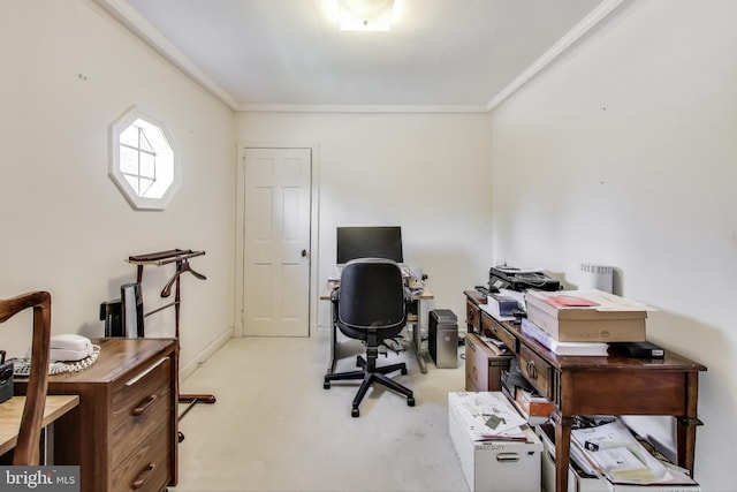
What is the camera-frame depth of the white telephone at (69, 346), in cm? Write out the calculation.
Edge pixels: (50, 347), (93, 348)
Actual size across the view ≈ 16.9 cm
Size in the image = √((93 - 50)² + (348 - 347)²) = 43 px
Focal length ≈ 320 px
Distance = focal length × actual size / size in the image = 320 × 16.9 / 43 = 125.8 cm
